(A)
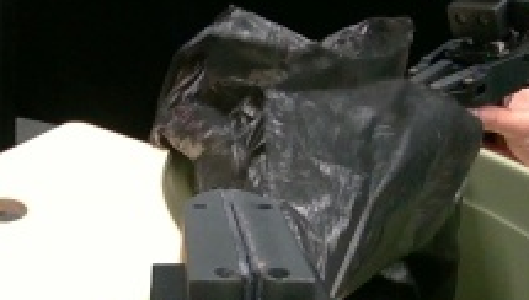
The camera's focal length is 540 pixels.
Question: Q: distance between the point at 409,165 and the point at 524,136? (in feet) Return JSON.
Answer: {"answer_ft": 1.0}

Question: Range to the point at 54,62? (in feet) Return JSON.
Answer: {"answer_ft": 5.6}

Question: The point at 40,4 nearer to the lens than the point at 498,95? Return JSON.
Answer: {"answer": false}

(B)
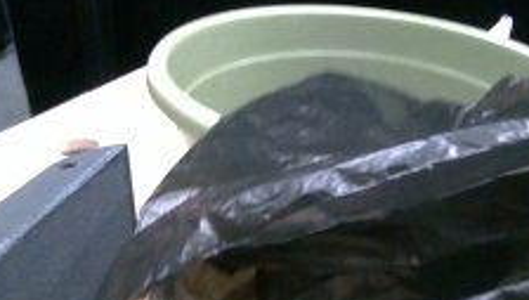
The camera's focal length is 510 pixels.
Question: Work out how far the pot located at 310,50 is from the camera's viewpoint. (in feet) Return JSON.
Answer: {"answer_ft": 1.1}

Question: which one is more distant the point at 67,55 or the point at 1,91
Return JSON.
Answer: {"answer": "point at 1,91"}

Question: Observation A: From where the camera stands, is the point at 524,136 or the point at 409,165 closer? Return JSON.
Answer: {"answer": "point at 409,165"}

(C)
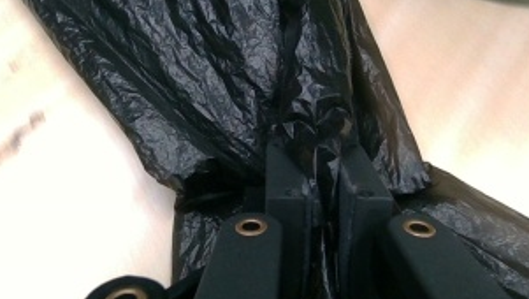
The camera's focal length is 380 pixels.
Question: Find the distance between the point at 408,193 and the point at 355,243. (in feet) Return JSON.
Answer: {"answer_ft": 0.1}

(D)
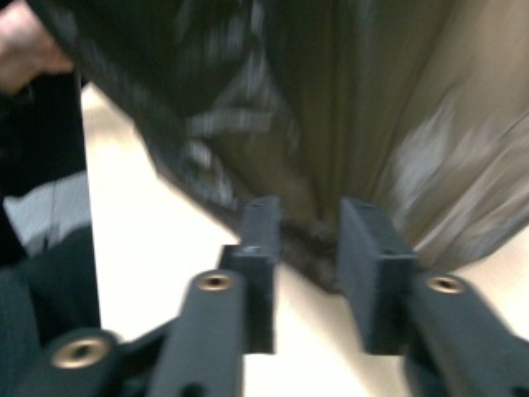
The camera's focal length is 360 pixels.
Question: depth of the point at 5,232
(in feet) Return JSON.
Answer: {"answer_ft": 1.6}

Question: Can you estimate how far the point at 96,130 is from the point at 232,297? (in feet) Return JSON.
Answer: {"answer_ft": 1.4}

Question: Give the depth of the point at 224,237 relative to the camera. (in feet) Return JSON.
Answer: {"answer_ft": 0.8}

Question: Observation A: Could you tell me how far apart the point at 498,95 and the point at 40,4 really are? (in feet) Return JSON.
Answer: {"answer_ft": 5.1}

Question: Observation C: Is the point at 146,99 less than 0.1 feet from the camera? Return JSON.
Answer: {"answer": false}

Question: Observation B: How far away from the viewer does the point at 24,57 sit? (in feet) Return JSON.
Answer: {"answer_ft": 5.3}

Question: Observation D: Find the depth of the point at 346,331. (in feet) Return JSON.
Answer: {"answer_ft": 0.6}

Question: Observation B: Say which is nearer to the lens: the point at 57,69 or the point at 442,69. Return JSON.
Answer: {"answer": "point at 442,69"}

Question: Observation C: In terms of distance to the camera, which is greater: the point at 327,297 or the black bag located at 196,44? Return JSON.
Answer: {"answer": "black bag located at 196,44"}

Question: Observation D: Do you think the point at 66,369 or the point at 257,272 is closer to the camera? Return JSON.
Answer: {"answer": "point at 66,369"}

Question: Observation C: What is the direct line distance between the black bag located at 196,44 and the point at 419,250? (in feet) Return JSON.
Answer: {"answer_ft": 0.3}

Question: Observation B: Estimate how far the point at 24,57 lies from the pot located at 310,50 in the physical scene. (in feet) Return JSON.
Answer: {"answer_ft": 4.9}

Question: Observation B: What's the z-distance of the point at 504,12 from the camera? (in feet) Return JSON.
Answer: {"answer_ft": 4.2}

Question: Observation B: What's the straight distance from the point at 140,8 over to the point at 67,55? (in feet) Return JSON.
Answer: {"answer_ft": 0.9}

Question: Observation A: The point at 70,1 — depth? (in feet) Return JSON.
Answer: {"answer_ft": 5.3}

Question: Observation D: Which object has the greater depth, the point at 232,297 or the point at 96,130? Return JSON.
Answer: {"answer": "point at 96,130"}

